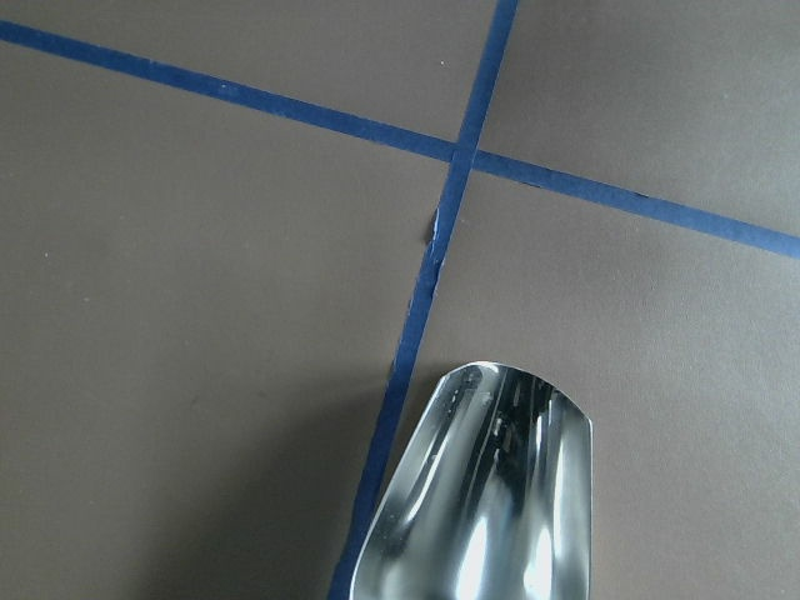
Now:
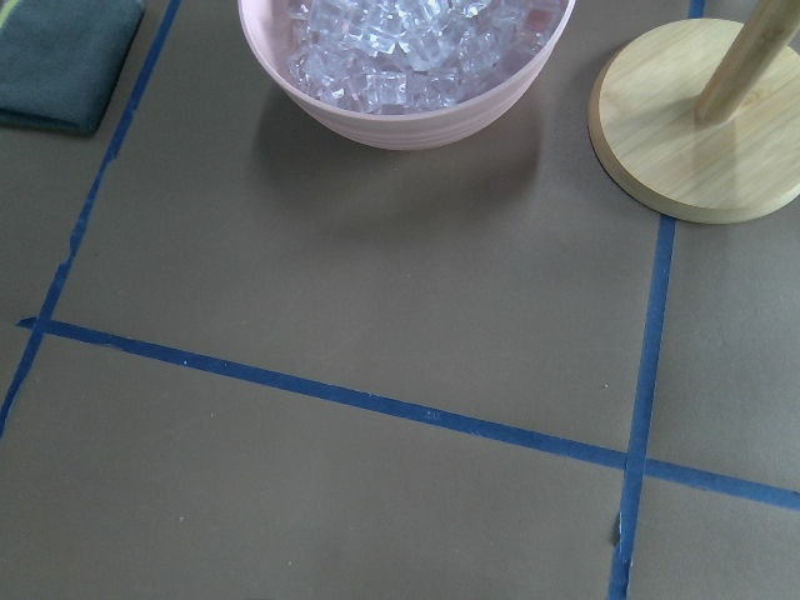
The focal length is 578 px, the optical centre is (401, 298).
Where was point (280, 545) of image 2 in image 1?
[35, 234]
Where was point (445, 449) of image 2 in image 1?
[241, 130]
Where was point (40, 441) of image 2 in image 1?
out of view
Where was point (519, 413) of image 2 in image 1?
[334, 91]
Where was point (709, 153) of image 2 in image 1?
out of view
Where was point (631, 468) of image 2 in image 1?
[458, 160]
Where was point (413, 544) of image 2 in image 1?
[195, 237]
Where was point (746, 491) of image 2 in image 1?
[583, 191]
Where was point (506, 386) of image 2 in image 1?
[322, 59]
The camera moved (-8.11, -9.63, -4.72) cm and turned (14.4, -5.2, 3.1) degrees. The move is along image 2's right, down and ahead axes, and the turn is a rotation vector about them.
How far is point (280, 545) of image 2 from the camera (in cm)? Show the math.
Match in image 1: (35, 234)
Lens distortion: small
Corrected for the turn = (35, 234) rotated by (-14.4, 5.2, -3.1) degrees = (103, 397)
Parallax in x = 103 − 280 = -177 px
Pixels from centre = 103 − 401 = -298 px
Depth = (focal length × move right − pixels from centre × move ahead) / parallax = (578 × (-8.11) − (-298) × (-4.72)) / (-177) = (-4687.58 − 1406.56) / (-177) = -6094.14 / (-177) = 34.4 cm
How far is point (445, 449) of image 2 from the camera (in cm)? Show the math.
Match in image 1: (241, 130)
Lens distortion: small
Corrected for the turn = (241, 130) rotated by (-14.4, 5.2, -3.1) degrees = (297, 289)
Parallax in y = 289 − 449 = -160 px
Pixels from centre = 289 − 298 = -9 px
Depth = (focal length × move down − pixels from centre × move ahead) / parallax = (578 × (-9.63) − (-9) × (-4.72)) / (-160) = (-5566.14 − 42.48) / (-160) = -5608.62 / (-160) = 35.1 cm
